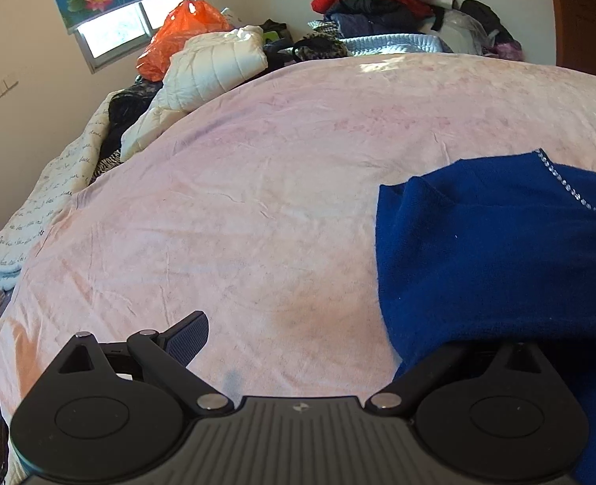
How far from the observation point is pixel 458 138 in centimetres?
26.1

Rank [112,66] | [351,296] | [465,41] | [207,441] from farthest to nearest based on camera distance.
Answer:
[112,66] → [465,41] → [351,296] → [207,441]

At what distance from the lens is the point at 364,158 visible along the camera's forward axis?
274 millimetres

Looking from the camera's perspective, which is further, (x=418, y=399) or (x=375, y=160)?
(x=375, y=160)

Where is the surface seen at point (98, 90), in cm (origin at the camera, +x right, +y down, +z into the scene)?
(-137.7, -104.2, 150.3)

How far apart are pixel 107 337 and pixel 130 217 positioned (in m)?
0.169

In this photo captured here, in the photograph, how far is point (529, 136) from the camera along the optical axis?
0.236 meters

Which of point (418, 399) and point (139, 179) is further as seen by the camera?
point (139, 179)

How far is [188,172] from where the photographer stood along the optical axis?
366mm

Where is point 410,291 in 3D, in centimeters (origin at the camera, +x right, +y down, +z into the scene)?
(5.9, 2.6, 14.5)

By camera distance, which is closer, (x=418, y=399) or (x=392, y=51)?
(x=418, y=399)

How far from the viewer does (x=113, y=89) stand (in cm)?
158.2

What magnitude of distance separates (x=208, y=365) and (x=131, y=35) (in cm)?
242.6

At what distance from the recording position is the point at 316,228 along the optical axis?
0.739ft

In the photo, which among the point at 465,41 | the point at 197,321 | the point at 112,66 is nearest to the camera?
the point at 197,321

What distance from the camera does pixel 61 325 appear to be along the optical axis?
0.750 ft

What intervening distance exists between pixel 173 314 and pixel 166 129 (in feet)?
1.859

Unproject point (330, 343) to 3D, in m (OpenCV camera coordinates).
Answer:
(0.018, 0.057, 0.160)

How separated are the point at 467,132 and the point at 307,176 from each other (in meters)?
0.181

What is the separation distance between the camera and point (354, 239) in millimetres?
207

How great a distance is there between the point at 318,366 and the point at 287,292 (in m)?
0.056

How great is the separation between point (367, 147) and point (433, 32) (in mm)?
1694

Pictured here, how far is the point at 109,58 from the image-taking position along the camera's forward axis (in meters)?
1.485
